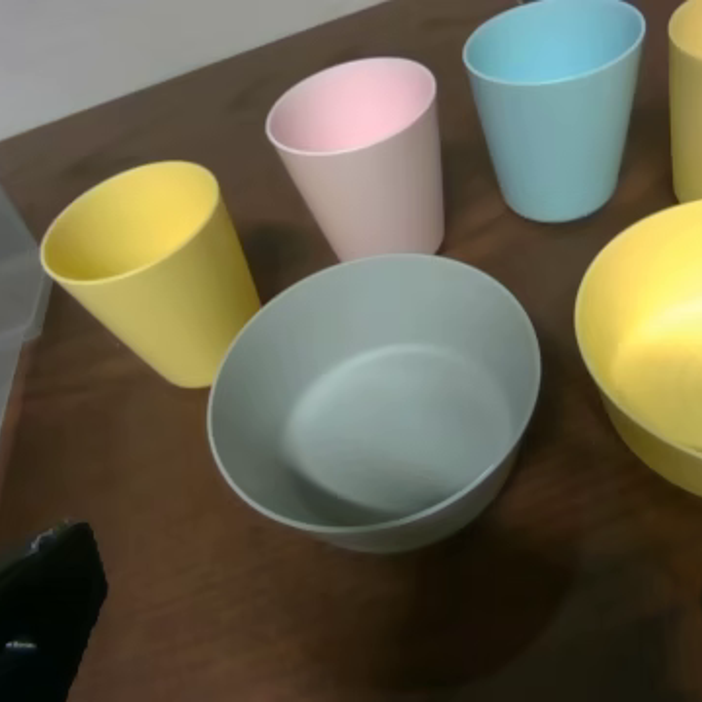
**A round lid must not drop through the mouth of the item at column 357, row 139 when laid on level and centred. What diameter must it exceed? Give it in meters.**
approx. 0.069 m

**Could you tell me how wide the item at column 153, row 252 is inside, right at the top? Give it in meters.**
approx. 0.068 m

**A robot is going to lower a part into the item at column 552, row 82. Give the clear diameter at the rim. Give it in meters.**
approx. 0.066 m

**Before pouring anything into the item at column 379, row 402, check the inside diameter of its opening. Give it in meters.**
approx. 0.111 m

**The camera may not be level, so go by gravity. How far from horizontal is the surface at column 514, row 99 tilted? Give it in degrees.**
approx. 81°

